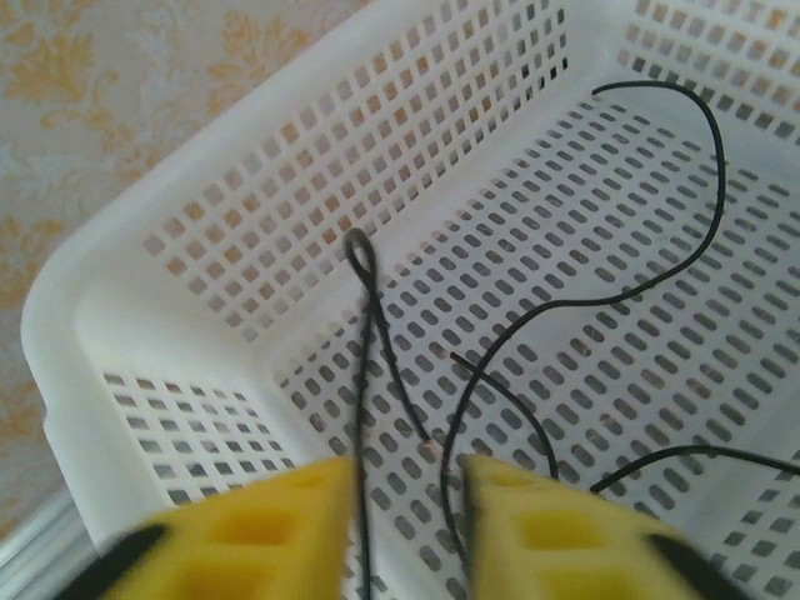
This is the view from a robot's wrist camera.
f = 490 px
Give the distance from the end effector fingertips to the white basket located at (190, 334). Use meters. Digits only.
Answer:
0.154
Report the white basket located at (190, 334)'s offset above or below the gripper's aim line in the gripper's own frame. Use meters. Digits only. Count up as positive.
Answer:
-0.035
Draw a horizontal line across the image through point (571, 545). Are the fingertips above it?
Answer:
yes
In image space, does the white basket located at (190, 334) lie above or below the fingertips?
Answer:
above
